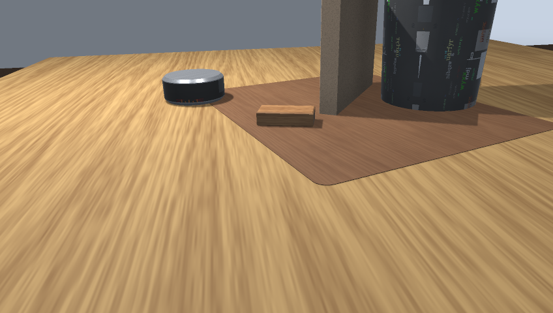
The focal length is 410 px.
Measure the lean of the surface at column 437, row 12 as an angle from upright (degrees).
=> 2 deg
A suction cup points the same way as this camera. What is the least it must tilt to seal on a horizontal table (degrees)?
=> 67 deg
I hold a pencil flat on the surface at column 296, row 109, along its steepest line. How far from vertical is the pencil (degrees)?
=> 89 deg
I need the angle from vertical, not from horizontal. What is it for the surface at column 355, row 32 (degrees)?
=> 0 deg
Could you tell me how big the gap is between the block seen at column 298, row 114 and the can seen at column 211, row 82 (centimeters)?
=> 9.8 cm
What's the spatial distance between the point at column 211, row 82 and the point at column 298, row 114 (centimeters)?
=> 15.6 cm
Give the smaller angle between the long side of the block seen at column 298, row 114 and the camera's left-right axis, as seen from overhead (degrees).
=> 9 deg
